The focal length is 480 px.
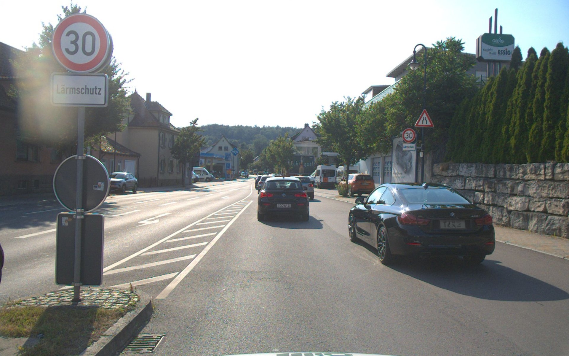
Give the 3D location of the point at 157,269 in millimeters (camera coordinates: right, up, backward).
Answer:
(-2173, -1487, -7899)

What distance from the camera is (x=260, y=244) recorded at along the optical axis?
1076 centimetres

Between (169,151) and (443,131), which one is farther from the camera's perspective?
(169,151)

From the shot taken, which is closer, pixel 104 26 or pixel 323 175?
pixel 104 26

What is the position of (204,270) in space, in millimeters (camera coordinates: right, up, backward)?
(-1409, -1499, -7938)

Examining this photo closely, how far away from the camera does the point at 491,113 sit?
55.6 ft

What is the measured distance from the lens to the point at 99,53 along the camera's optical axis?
16.7 feet

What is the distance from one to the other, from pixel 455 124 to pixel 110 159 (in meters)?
32.3

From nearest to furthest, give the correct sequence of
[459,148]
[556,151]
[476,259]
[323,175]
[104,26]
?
[104,26], [476,259], [556,151], [459,148], [323,175]

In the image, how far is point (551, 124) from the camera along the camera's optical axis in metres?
13.8

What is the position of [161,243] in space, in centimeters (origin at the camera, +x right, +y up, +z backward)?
(-293, -149, -1099)

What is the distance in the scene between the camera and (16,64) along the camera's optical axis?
2610 cm

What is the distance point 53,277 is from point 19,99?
2310 cm

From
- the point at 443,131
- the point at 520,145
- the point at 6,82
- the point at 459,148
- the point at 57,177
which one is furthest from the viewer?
the point at 57,177

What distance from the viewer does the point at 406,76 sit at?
21.7 metres

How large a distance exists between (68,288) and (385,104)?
826 inches

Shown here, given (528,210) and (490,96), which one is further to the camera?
(490,96)

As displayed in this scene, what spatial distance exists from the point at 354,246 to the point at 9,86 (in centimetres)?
2739

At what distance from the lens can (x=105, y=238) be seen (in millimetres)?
11655

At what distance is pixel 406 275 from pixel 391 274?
230 mm

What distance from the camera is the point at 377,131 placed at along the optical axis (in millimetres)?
27079

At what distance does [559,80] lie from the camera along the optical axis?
13.7 m

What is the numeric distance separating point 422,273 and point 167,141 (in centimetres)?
5336
